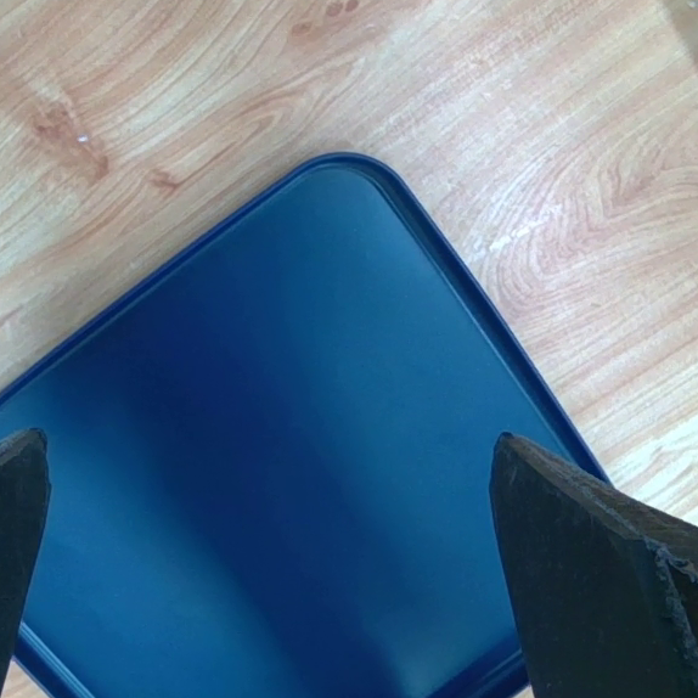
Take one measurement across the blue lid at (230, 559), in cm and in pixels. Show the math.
Real size ~ 19.3 cm
Endpoints: (50, 694), (519, 345)
Apparent size = sqrt((519 - 50)**2 + (694 - 345)**2) = 585 px
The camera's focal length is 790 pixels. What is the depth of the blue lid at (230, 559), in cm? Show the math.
Distance from the camera = focal length * real size / apparent size = 790 * 19.3 / 585 = 26.1 cm
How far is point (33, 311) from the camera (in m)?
0.240
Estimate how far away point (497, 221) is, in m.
0.249
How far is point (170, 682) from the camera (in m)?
0.269
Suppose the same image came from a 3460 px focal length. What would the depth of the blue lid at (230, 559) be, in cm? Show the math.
Distance from the camera = focal length * real size / apparent size = 3460 * 19.3 / 585 = 114.2 cm
